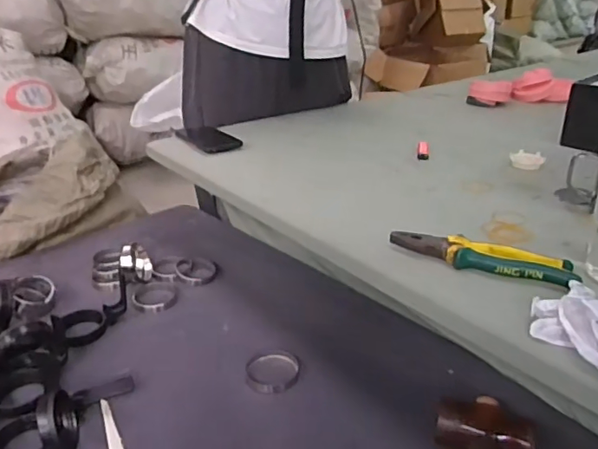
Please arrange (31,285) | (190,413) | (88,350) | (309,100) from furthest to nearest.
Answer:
(309,100), (31,285), (88,350), (190,413)

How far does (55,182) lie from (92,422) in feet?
1.994

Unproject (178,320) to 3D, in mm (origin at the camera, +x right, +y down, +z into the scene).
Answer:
(-187, 149, 831)

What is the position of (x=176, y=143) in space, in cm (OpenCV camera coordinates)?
(-22.9, -15.1, 99.5)

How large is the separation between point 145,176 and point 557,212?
2.126m

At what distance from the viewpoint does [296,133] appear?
40.16 inches

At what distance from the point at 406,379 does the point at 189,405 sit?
27.6 centimetres

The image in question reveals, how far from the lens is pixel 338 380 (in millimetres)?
673

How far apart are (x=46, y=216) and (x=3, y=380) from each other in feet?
1.355

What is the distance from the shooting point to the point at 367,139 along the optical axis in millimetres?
1036

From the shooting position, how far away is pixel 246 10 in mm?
1022

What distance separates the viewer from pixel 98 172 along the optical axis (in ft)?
3.768

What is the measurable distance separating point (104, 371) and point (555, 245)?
605 millimetres

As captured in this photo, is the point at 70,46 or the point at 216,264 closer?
the point at 216,264

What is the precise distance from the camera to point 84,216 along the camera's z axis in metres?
1.070

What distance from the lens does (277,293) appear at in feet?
2.771

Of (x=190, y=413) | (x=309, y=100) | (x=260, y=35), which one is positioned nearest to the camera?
(x=190, y=413)

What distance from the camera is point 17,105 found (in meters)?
2.014

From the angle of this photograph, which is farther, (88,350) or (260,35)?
(260,35)

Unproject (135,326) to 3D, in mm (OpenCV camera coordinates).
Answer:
(-249, 155, 814)

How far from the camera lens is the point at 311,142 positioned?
3.224 feet

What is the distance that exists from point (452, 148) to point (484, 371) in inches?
17.98
